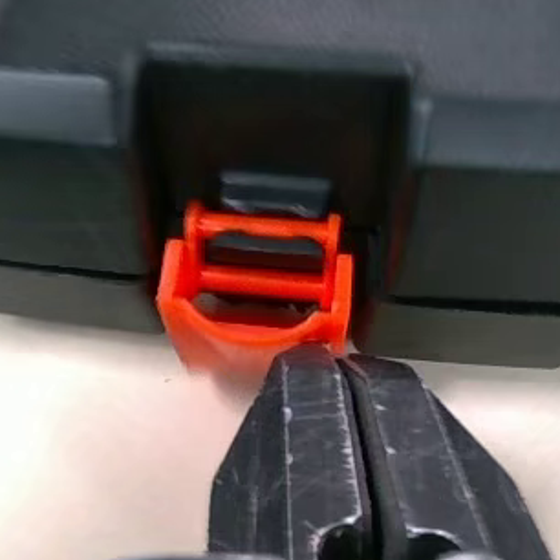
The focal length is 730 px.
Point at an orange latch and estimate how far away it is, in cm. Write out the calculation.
Position in the image: (238, 344)
Edge pixels: (160, 282), (350, 300)
Size in the image = √((350 - 160)² + (300 - 282)²) = 191 px
Real size ≈ 2.6 cm
Distance = focal length × real size / size in the image = 730 × 2.6 / 191 = 9.9 cm
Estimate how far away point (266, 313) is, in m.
0.103
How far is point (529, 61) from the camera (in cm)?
8.8
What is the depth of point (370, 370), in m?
0.090
